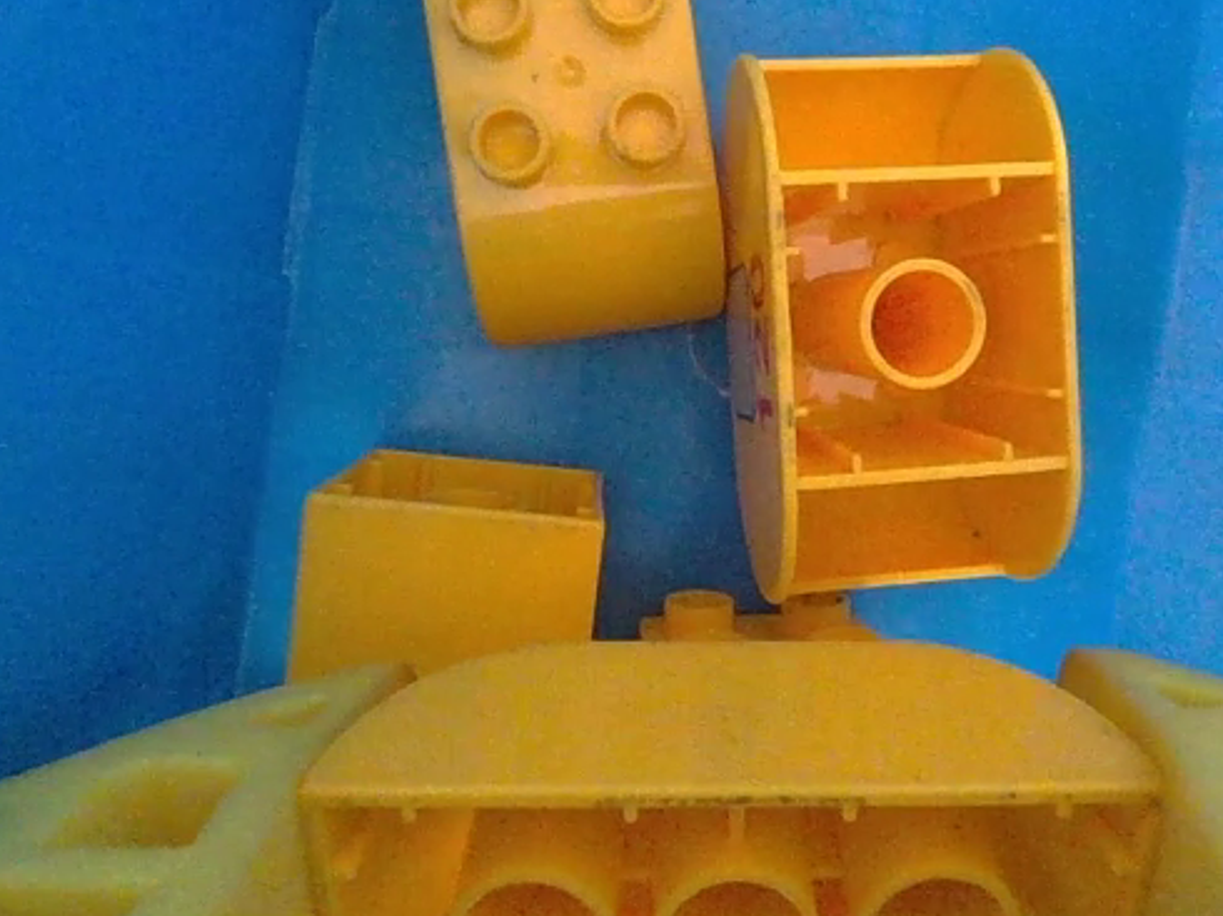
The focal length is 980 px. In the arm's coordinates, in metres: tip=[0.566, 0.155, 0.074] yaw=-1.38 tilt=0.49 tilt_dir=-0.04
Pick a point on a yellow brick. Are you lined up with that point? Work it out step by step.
Yellow brick: at (730, 789)
Spot straight below the gripper: (730, 709)
Error right in the picture ~ -0.004 m
Error up in the picture ~ 0.003 m
Picture right, in the arm's axes = (cos(yaw), sin(yaw)) = (cos(-1.38), sin(-1.38)) = (0.190, -0.982)
Picture up, in the arm's axes = (-sin(yaw), cos(yaw)) = (0.982, 0.190)
Move = error right * picture right + error up * picture up = -0.004 * (0.190, -0.982) + 0.003 * (0.982, 0.190) = (0.002, 0.004) m
Target = tip + move = (0.566, 0.155) + (0.002, 0.004) = (0.568, 0.159) m
Length of the move = sqrt(0.002**2 + 0.004**2) = 0.004 m
Lined up (within 0.02 m)? 0.004 < 0.02, so yes
